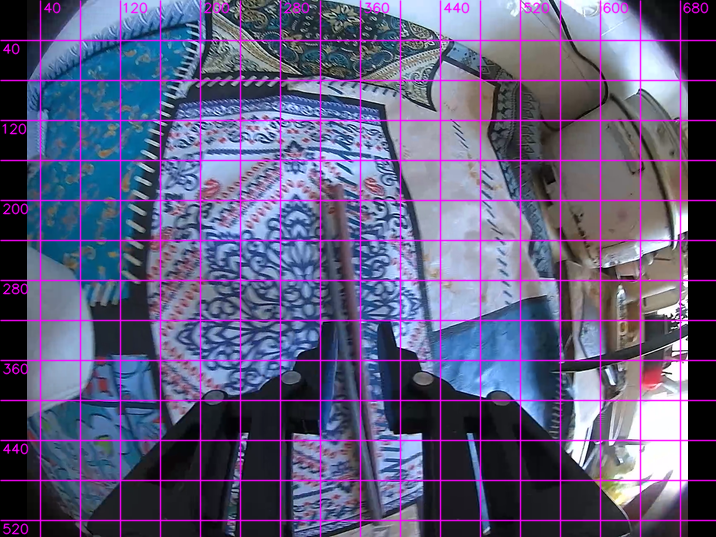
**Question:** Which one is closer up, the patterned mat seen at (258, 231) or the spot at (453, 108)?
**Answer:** The patterned mat seen at (258, 231) is nearer.

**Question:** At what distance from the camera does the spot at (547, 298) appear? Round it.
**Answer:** Its depth is about 22 cm.

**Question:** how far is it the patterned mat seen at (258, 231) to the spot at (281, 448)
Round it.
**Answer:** Just about 11 cm.

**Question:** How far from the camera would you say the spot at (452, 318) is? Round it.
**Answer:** The spot at (452, 318) sits about 18 cm away.

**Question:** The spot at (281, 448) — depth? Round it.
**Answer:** I'd say 5 cm.

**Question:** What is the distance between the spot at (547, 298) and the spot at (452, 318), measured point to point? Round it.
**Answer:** Best guess: 14 cm.

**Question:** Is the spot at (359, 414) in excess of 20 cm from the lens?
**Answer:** No

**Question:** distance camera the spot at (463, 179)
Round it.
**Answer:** Approximately 21 cm.

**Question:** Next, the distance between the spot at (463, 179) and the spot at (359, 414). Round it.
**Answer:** It comes to 21 cm.

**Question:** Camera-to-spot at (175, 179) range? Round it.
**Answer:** Somewhere near 12 cm.

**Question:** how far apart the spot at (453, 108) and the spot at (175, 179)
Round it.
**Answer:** roughly 29 cm

